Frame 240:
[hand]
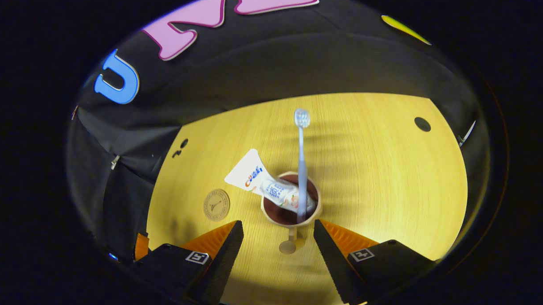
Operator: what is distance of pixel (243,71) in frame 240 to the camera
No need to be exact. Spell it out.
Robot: two hundred ninety-two millimetres
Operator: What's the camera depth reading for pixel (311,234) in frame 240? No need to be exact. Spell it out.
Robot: one hundred ninety-two millimetres
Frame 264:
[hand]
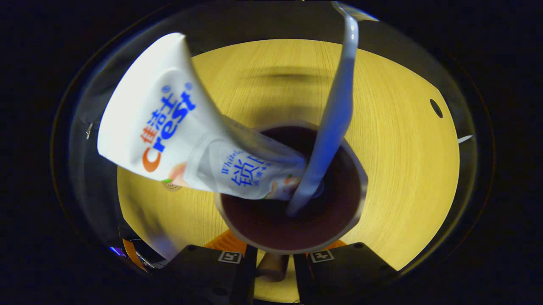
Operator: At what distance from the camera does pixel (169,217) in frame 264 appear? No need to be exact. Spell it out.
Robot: one hundred eighty-one millimetres
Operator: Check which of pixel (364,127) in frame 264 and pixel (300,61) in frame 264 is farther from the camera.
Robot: pixel (300,61) in frame 264
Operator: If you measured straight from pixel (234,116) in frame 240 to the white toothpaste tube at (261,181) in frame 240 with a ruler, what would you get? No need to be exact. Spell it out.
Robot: three hundred eighty-seven millimetres
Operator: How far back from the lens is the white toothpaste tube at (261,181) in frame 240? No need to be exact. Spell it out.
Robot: one hundred fifty-four millimetres
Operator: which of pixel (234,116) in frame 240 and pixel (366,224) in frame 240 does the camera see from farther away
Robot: pixel (234,116) in frame 240
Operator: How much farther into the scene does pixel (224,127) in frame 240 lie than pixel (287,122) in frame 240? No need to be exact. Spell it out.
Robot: one hundred six millimetres
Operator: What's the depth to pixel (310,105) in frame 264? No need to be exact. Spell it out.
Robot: one hundred fifty-nine millimetres
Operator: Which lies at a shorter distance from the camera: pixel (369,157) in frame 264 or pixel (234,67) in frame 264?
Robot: pixel (369,157) in frame 264
